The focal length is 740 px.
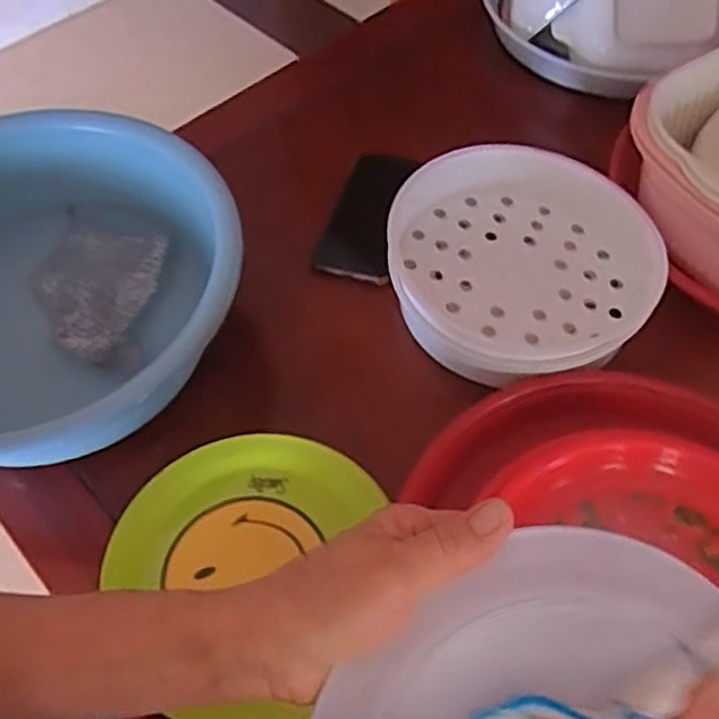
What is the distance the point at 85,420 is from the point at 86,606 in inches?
7.69

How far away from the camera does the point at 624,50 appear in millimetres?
784

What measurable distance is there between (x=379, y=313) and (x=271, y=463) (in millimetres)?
178

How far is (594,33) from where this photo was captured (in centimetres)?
79.5

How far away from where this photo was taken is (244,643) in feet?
0.903

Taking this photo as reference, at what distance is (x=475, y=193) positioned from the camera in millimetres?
685

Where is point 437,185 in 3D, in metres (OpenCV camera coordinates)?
(0.069, -0.154, 0.655)

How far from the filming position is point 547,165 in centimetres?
67.3

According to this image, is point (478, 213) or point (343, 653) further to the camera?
point (478, 213)

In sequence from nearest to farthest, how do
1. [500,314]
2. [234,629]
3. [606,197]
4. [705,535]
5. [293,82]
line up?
[234,629] → [705,535] → [500,314] → [606,197] → [293,82]

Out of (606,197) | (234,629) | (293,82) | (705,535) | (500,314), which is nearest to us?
(234,629)

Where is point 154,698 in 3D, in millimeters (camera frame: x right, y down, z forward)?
(-82, 136, 296)

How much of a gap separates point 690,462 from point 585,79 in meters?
0.492

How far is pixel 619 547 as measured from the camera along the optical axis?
0.972ft

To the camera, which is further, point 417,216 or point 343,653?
point 417,216

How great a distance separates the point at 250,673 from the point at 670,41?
0.764 metres

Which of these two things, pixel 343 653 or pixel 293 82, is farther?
pixel 293 82

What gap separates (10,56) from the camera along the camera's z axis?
2.385 meters

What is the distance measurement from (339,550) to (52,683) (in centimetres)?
12.6

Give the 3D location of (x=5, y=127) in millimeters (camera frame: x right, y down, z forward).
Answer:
(-296, -194, 617)

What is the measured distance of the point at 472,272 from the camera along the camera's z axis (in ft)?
2.110

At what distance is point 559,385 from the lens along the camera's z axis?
561 mm

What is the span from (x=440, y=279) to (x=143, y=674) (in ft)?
1.381
